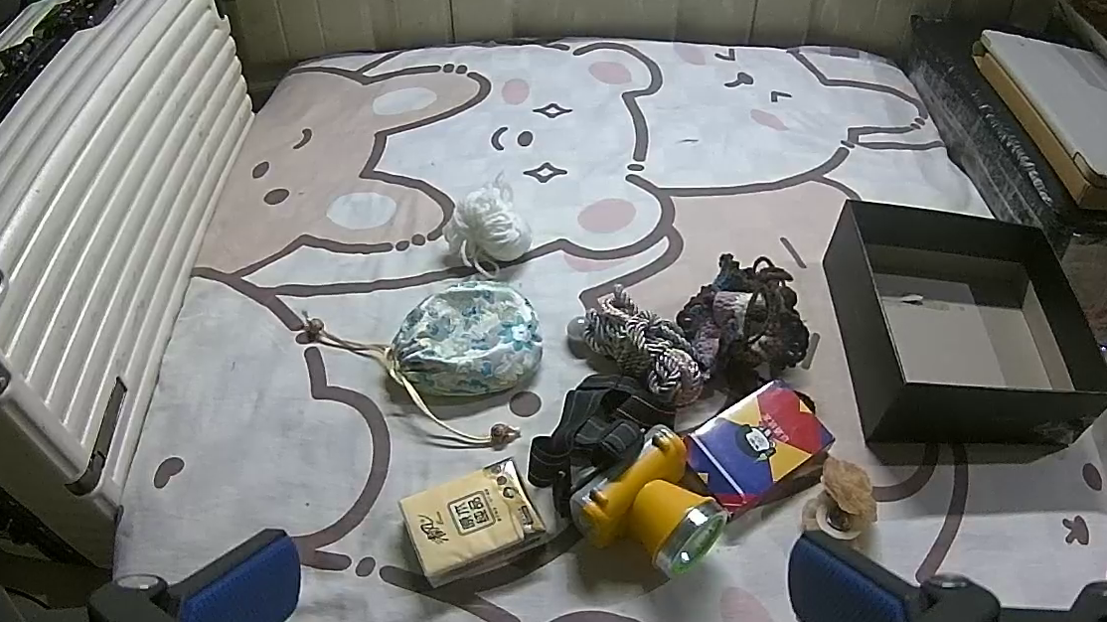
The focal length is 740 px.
Centered and lined up on top of the white yarn ball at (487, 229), would the black box at (968, 336) extend past both ends of it?
=> Yes
From a fixed spot the same distance from both, which of the black box at (968, 336) or the white yarn ball would need less zoom to fill the frame?
=> The black box
If you stood in front of the camera looking at it, would the black box at (968, 336) be on your right?
=> No
